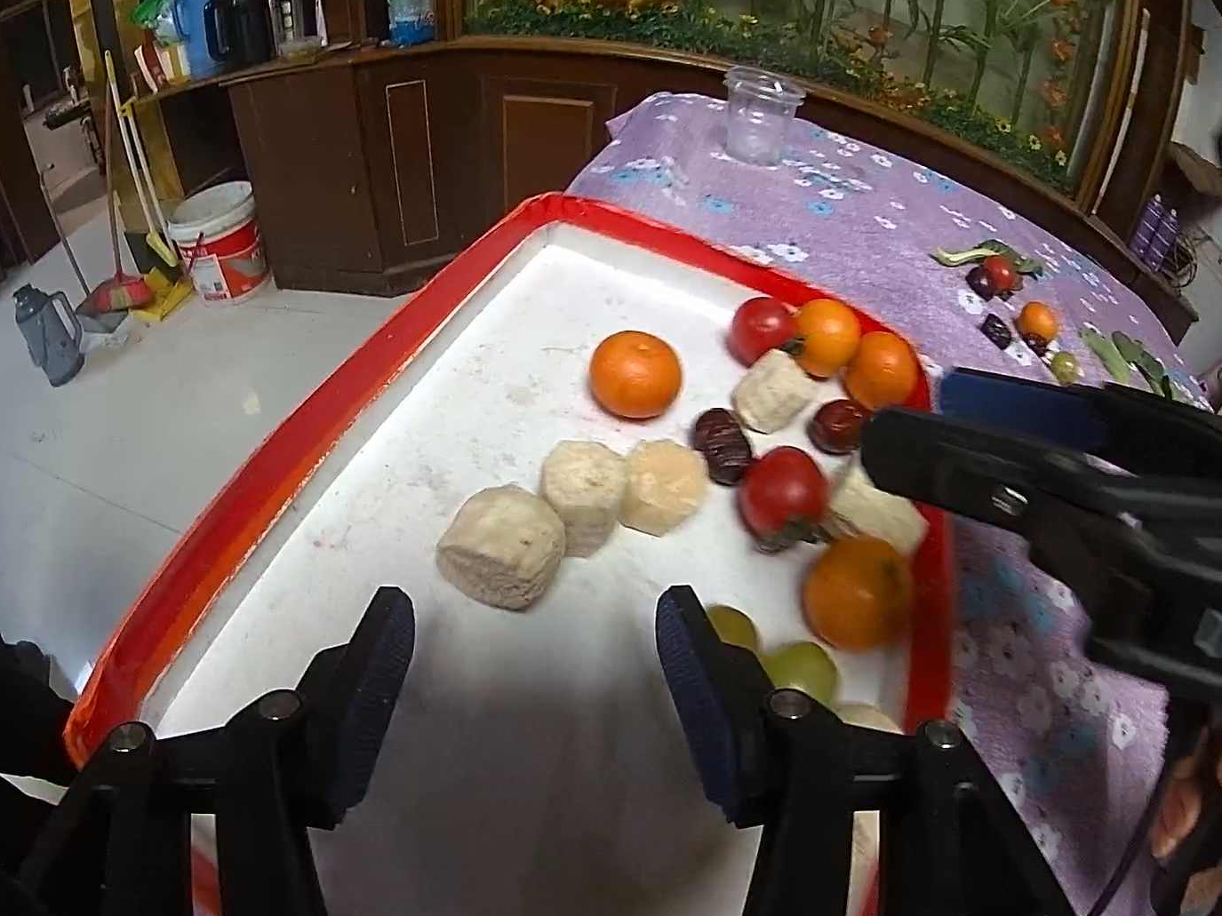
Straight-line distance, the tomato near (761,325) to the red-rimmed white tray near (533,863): 20.5 centimetres.
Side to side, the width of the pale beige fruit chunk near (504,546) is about 3.1 centimetres.
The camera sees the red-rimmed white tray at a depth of 10.7 centimetres.
